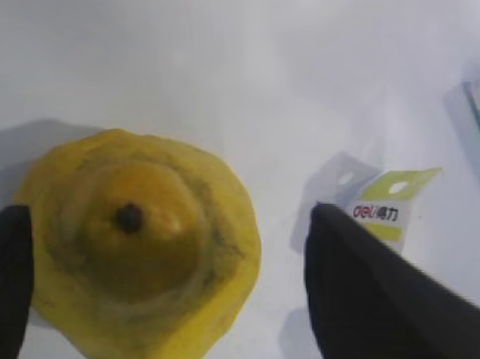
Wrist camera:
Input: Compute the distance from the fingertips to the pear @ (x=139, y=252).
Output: 1.0 cm.
